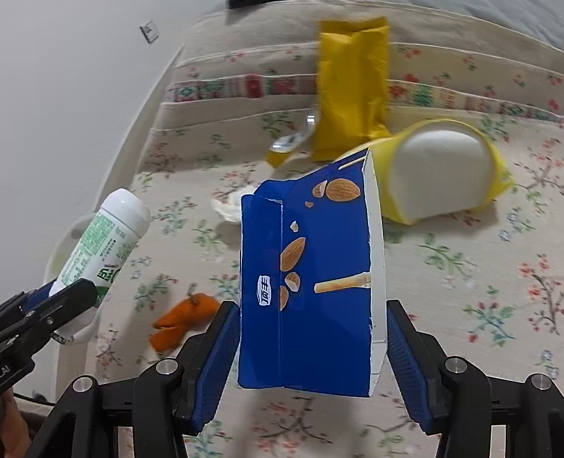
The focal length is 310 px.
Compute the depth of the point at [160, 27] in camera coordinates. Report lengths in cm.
Around 99.5 cm.
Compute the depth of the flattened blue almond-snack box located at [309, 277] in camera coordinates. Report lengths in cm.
Around 12.3 cm.
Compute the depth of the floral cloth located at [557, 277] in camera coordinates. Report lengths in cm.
Around 15.6 cm.
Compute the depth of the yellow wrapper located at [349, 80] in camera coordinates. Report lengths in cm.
Around 21.8 cm.
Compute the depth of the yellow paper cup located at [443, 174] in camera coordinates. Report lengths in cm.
Around 17.1 cm.
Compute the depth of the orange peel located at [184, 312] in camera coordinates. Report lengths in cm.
Around 23.0 cm.
